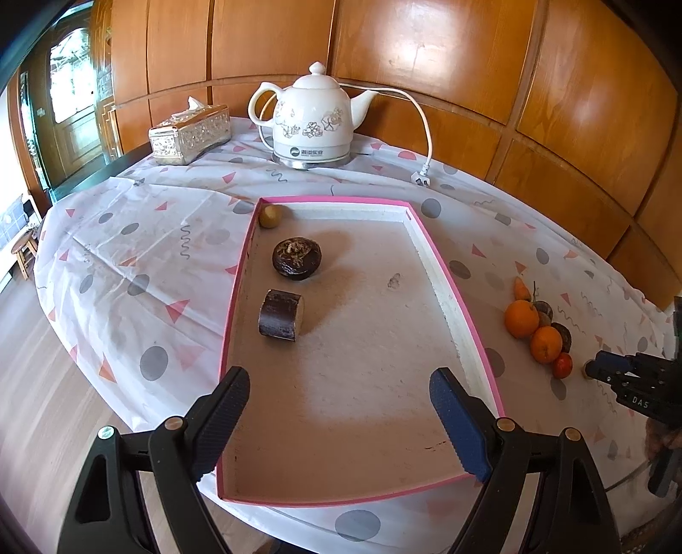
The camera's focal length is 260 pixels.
I'd like to know which is nearer the camera: the dark round fruit seen at 297,256 or the silver tissue box.

The dark round fruit

Straight-line distance, the pink-rimmed tray seen at 339,422 to the silver tissue box seen at 186,135?

56.8 centimeters

In the real world, how wide is the dark round fruit seen at 297,256?

4.5 centimeters

